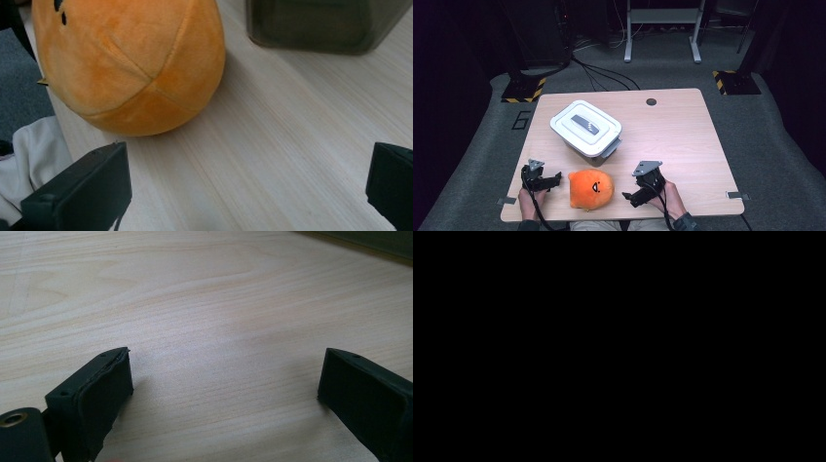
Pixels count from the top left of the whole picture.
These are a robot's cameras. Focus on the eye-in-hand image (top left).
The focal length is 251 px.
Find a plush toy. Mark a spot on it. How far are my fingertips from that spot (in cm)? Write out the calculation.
Where the fingertips would meet: pixel (246, 147), depth ≈ 11.2 cm
Plush toy: pixel (129, 59), depth ≈ 11.3 cm
Forward = object depth − fingertip depth = 11.3 − 11.2 = 0.1 cm
Right of the fingertips ≈ -5.3 cm
Down from the fingertips ≈ -4.0 cm
Straight-line distance = √(forward² + right² + down²) = √(0.1² + (-5.3)² + (-4.0)²) = 6.6 cm
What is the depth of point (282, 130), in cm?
19.5
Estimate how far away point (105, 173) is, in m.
0.072
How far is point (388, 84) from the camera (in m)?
0.214
